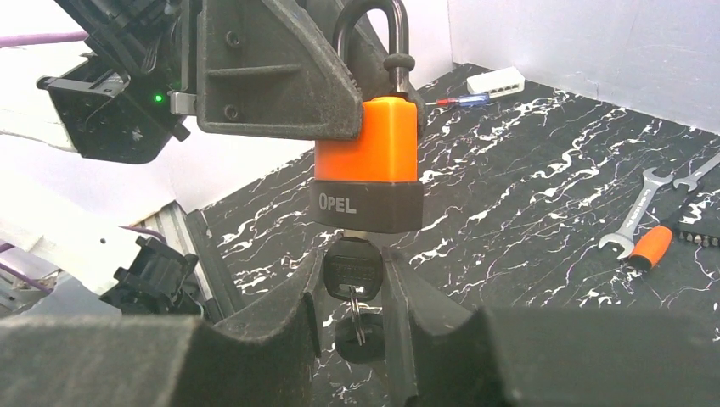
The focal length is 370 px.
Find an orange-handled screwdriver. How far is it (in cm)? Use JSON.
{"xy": [652, 246], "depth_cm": 41.2}
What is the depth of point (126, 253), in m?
0.41
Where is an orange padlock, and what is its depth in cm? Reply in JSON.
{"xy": [368, 162], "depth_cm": 11.5}
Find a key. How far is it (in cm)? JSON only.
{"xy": [350, 270], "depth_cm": 12.9}
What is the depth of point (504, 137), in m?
0.65
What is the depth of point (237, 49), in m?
0.15
